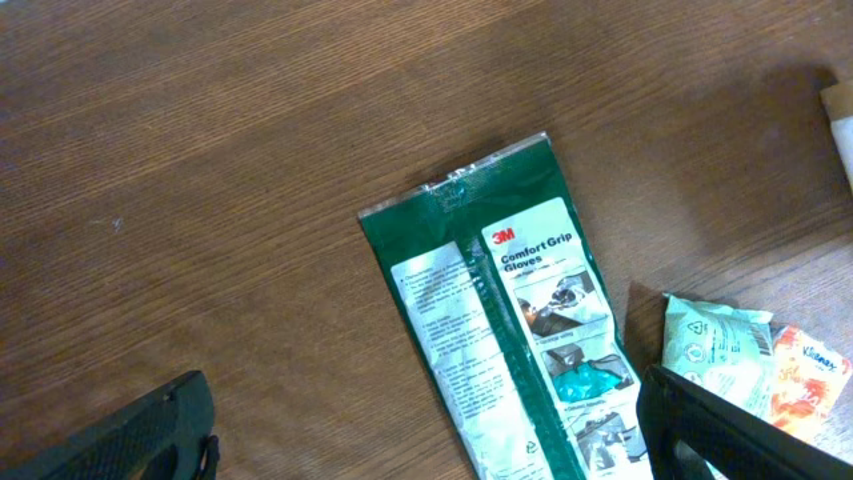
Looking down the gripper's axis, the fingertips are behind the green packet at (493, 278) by nineteen centimetres.
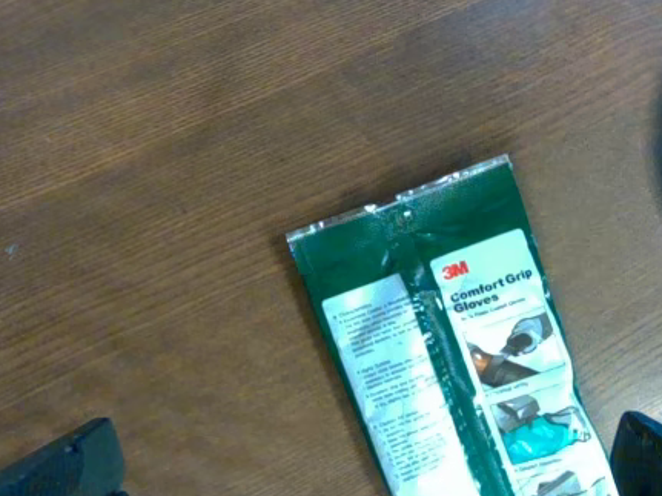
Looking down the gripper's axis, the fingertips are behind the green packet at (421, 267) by twenty centimetres.
